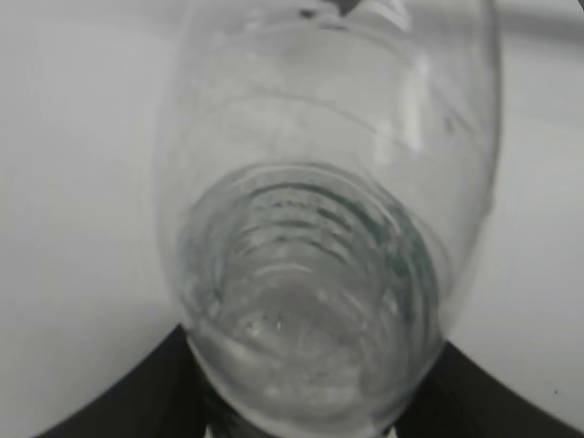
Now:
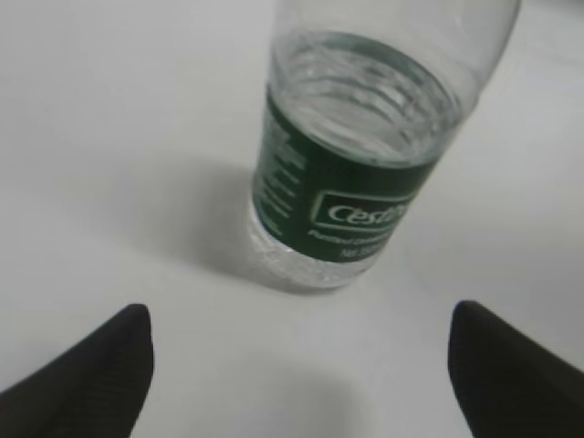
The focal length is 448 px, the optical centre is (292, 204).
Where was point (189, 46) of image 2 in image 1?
[147, 161]
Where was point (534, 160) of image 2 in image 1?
[568, 258]
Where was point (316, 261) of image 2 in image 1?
out of view
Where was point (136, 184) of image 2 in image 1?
[65, 360]
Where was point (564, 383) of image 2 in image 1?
on the gripper
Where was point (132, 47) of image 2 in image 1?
[81, 171]
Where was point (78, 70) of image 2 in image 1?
[13, 209]
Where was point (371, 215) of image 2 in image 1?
out of view
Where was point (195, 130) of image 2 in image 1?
[146, 271]
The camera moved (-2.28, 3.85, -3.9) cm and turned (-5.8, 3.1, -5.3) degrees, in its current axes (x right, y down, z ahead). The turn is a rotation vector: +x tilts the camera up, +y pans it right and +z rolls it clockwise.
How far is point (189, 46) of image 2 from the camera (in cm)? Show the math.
Same point in image 1: (147, 161)
Lens distortion: small
With the camera's turn undone = (147, 161) rotated by (5.8, -3.1, 5.3) degrees = (124, 98)
Parallax in x = 124 − 189 = -65 px
Pixels from centre = 124 − 292 = -168 px
Depth = (focal length × move right − pixels from centre × move ahead) / parallax = (448 × (-2.28) − (-168) × (-3.9)) / (-65) = (-1021.44 − 655.2) / (-65) = -1676.64 / (-65) = 25.8 cm
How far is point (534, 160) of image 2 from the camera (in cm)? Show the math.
Same point in image 1: (568, 258)
Lens distortion: small
With the camera's turn undone = (568, 258) rotated by (5.8, -3.1, 5.3) degrees = (529, 235)
Parallax in y = 235 − 160 = 75 px
Pixels from centre = 235 − 204 = 31 px
Depth = (focal length × move down − pixels from centre × move ahead) / parallax = (448 × 3.85 − 31 × (-3.9)) / 75 = (1724.8 − (-120.9)) / 75 = 1845.7 / 75 = 24.6 cm
